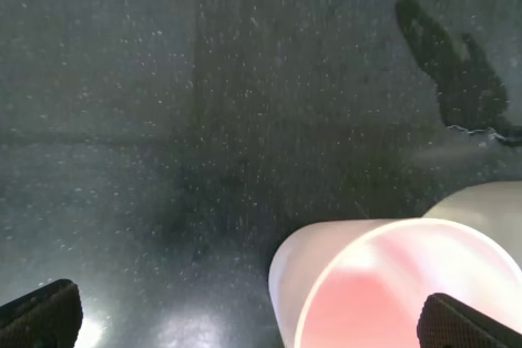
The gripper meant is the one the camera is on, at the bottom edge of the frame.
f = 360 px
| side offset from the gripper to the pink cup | Right 5.9cm. |
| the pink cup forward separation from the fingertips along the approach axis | 8.0cm. |
